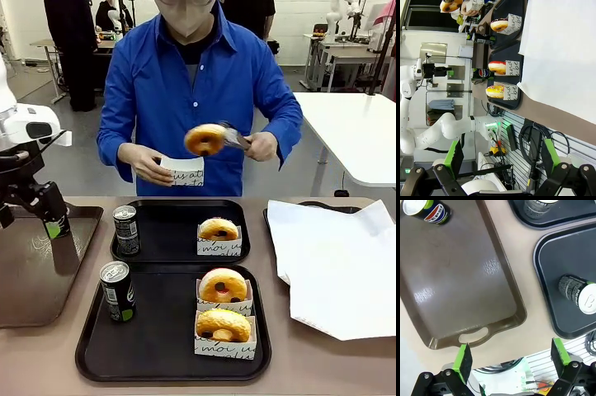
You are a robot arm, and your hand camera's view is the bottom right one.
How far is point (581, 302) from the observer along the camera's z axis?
0.683 feet

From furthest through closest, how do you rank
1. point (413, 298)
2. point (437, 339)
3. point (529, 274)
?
1. point (437, 339)
2. point (413, 298)
3. point (529, 274)

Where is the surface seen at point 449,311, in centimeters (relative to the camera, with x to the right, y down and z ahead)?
(-11.9, 3.5, 35.4)

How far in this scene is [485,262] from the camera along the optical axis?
314mm

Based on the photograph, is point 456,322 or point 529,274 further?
point 456,322

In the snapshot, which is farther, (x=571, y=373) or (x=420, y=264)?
(x=420, y=264)

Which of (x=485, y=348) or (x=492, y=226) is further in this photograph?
(x=485, y=348)

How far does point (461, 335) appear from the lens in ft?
1.200

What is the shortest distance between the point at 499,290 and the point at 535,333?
14.2 centimetres

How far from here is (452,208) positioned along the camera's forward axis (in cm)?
28.4

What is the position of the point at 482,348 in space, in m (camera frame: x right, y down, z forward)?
(-0.043, 0.135, 0.382)

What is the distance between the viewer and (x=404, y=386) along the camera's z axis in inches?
20.08

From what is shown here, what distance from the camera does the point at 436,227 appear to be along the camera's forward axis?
298mm

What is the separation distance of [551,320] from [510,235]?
0.218 meters

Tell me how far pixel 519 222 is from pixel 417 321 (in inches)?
13.84

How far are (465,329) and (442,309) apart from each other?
0.077m

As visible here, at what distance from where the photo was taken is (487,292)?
33.2 centimetres

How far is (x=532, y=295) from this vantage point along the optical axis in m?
0.330

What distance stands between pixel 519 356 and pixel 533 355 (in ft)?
0.656

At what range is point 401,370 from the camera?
1.522 feet

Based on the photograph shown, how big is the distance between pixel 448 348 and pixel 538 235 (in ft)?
1.228

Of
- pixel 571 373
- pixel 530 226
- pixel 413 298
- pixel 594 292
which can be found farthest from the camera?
pixel 413 298

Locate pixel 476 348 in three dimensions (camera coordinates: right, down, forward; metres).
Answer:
(-0.059, 0.135, 0.383)
